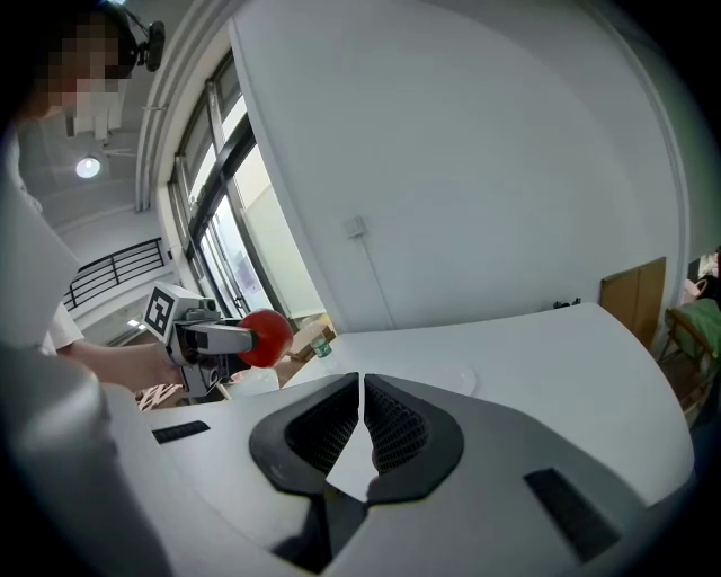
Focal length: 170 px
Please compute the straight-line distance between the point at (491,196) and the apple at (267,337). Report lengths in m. 0.736m
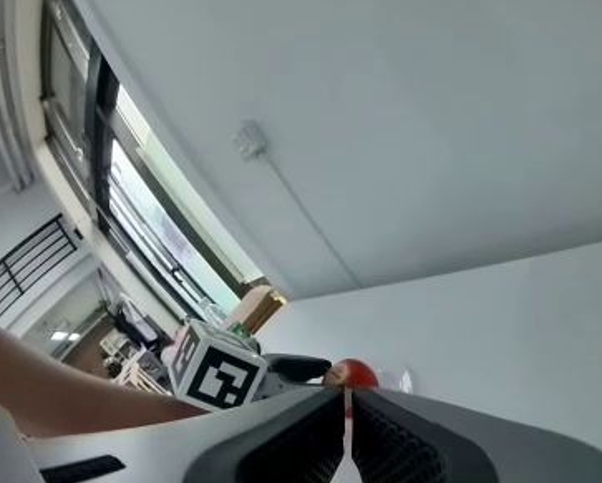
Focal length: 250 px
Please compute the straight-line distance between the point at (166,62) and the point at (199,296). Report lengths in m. 1.906m
